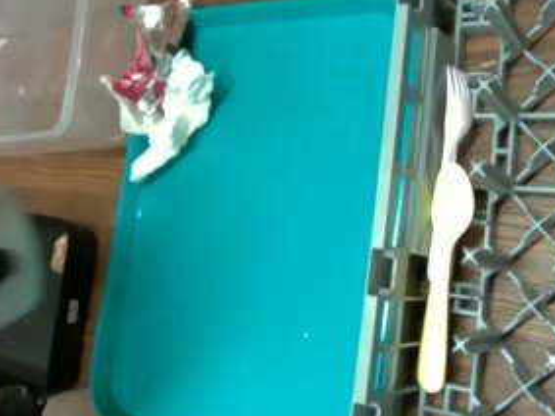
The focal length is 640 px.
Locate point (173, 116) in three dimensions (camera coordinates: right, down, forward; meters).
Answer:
(-0.096, -0.086, 0.602)

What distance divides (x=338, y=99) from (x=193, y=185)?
0.168 m

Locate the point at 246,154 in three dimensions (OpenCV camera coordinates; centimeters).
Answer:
(-2.7, -5.0, 58.6)

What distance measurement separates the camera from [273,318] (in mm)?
545

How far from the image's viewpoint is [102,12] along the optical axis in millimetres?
617

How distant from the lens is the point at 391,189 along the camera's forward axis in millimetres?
396

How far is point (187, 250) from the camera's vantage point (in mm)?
609

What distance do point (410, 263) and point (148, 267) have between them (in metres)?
0.299

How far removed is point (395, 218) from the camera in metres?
0.406

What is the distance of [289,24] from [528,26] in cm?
21.8

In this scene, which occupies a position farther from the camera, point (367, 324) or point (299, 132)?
point (299, 132)

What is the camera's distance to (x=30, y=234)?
46.3cm

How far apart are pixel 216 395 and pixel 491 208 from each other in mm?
290

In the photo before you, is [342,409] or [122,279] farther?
[122,279]

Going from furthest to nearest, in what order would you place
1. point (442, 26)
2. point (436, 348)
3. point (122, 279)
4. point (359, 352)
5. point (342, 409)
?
1. point (122, 279)
2. point (342, 409)
3. point (442, 26)
4. point (436, 348)
5. point (359, 352)

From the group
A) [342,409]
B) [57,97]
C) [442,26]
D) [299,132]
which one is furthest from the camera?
[57,97]

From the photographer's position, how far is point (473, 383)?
1.410ft

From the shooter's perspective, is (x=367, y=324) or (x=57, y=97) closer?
(x=367, y=324)

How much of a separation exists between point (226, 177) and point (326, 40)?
0.155 m

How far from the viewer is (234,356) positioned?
56.3cm

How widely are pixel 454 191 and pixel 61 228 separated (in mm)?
421

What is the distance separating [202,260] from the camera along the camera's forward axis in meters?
0.596

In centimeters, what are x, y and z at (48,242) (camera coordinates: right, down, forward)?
(-23.7, 3.5, 68.1)
